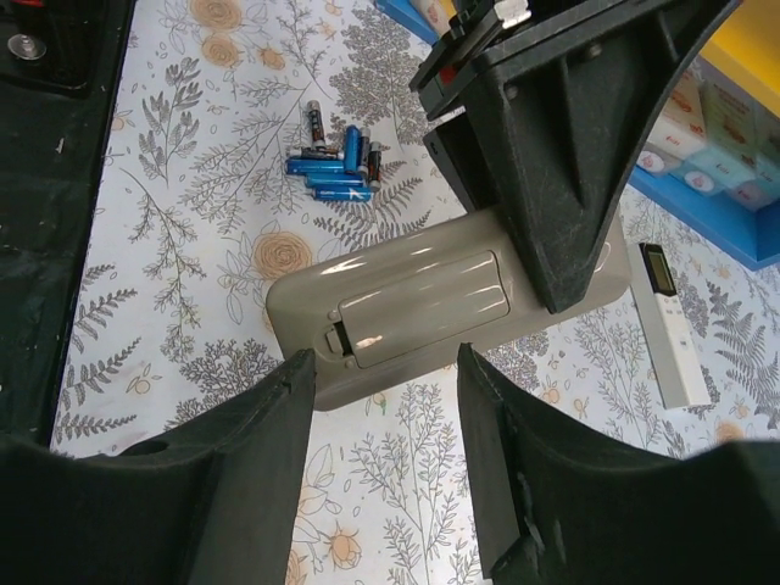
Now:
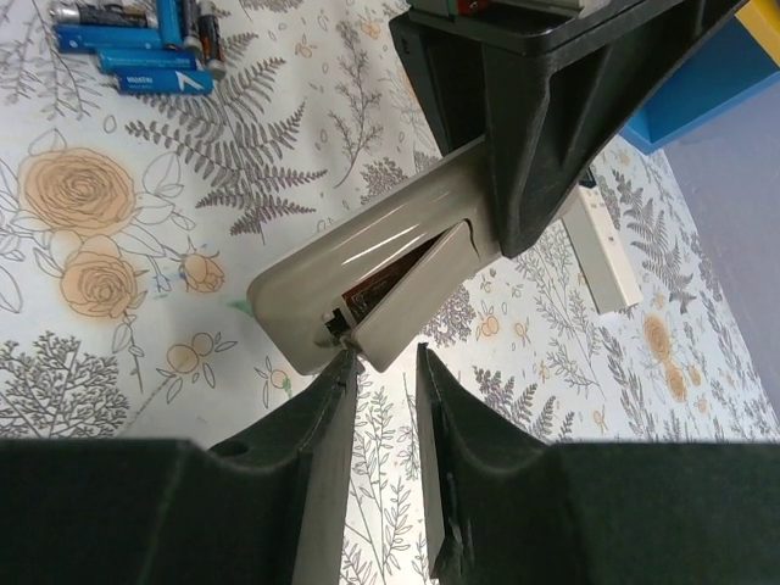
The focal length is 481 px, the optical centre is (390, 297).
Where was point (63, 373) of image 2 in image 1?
[255, 364]
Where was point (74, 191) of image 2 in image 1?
[279, 258]
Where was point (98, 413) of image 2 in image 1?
hidden
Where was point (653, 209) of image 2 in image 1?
[752, 323]
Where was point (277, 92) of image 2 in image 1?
[412, 201]
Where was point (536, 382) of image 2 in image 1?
hidden
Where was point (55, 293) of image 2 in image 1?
[259, 316]
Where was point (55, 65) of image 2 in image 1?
[282, 181]
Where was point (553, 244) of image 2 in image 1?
[627, 340]
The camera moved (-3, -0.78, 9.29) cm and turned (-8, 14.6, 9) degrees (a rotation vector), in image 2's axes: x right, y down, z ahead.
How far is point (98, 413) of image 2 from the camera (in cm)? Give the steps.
Match in image 1: hidden, so can't triangulate
Depth ≈ 17.3 cm
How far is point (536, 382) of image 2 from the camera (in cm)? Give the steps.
Match in image 1: hidden, so can't triangulate
Depth ≈ 30.9 cm
